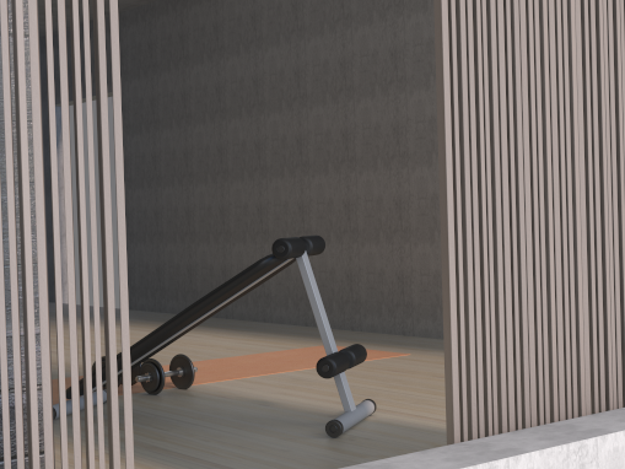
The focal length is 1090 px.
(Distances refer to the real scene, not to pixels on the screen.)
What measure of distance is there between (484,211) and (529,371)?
458 millimetres

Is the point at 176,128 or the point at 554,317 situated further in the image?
the point at 176,128

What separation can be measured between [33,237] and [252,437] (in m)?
1.78

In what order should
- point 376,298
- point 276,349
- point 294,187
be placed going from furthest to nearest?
point 294,187, point 376,298, point 276,349

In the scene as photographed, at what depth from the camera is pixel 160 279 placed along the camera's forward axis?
9.65 meters

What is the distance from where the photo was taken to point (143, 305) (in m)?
9.88

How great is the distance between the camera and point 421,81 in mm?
7195

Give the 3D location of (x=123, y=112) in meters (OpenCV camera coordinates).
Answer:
(-1.76, -1.14, 10.02)

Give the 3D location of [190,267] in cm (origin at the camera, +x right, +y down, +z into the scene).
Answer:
(-104, 28, 927)

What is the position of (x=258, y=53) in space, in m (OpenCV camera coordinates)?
(-0.42, -1.41, 8.47)

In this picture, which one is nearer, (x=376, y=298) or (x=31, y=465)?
(x=31, y=465)

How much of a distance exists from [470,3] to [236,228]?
239 inches

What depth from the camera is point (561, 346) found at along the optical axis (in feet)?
9.95

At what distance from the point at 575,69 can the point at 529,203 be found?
42 centimetres

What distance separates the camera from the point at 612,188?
3.20m

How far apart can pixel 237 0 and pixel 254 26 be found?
32cm

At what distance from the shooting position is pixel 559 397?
303 centimetres

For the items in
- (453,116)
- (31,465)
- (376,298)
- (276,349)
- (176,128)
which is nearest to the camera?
(31,465)

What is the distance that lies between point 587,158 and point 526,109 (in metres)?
0.29

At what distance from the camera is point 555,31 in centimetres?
304

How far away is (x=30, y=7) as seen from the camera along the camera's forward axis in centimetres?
200

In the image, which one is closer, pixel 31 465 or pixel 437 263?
pixel 31 465

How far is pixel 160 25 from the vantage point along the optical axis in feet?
31.2
